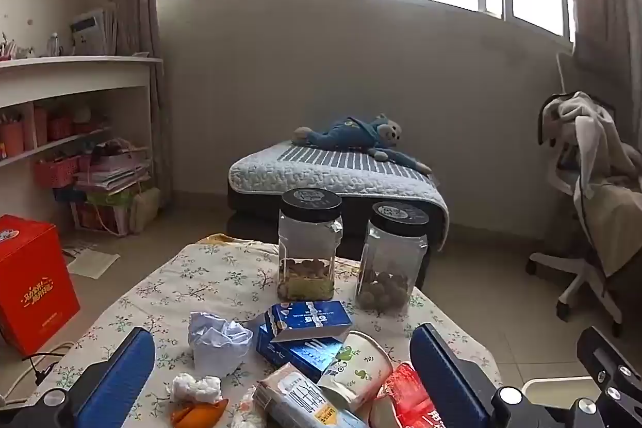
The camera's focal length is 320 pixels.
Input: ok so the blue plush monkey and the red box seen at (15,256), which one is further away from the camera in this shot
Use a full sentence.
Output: Out of the blue plush monkey and the red box seen at (15,256), the one further from the camera is the blue plush monkey.
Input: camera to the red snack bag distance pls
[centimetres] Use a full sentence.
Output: The red snack bag appears at a camera distance of 26.5 cm.
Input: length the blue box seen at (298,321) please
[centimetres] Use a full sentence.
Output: End to end, the blue box seen at (298,321) spans about 10.7 cm.
